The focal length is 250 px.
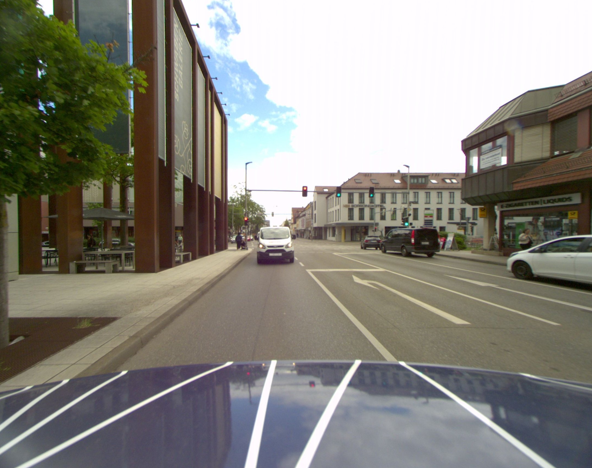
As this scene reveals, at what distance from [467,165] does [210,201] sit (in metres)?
17.7

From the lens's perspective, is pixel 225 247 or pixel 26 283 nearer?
pixel 26 283

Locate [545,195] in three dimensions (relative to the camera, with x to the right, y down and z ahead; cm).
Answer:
(1230, -188, 1359)

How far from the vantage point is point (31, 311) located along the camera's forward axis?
4.69 metres

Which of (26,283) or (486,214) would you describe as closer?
(26,283)

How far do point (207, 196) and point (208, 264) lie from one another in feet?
19.4

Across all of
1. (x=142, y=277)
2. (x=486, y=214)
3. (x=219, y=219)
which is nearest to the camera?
(x=142, y=277)

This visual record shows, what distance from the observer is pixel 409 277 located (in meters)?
9.90

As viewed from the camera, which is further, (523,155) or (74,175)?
(523,155)

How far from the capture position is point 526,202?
14627 millimetres

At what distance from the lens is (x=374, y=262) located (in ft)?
49.3

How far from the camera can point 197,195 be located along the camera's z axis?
46.2ft

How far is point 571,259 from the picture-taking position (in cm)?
754

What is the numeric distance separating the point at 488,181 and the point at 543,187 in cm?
300

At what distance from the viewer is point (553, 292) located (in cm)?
795

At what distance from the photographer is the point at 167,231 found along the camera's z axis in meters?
10.2

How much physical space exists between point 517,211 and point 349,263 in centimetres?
983

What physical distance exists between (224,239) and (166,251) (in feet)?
39.8

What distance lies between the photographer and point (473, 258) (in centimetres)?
1640

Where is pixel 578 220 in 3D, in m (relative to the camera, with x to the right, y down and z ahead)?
(12.48, -0.58, 12.32)

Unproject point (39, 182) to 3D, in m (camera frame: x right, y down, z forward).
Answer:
(-3.66, -0.73, 3.23)

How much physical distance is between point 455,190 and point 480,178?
40878 millimetres

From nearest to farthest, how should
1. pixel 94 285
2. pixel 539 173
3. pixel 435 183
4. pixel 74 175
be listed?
1. pixel 74 175
2. pixel 94 285
3. pixel 539 173
4. pixel 435 183
